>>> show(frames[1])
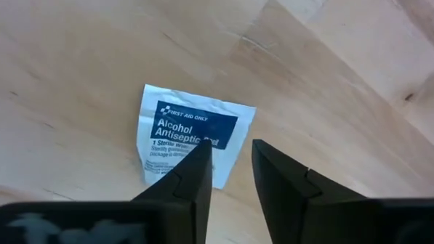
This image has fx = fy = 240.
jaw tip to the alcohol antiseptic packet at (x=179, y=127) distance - 32 millimetres
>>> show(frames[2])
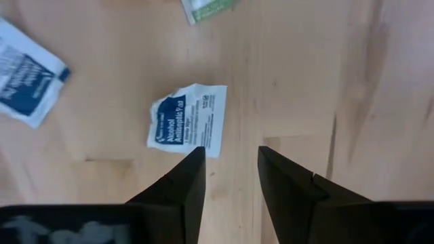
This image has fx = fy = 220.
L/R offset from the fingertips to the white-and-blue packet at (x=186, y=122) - left by 29 millimetres
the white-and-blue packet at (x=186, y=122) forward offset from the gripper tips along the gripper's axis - 30 millimetres
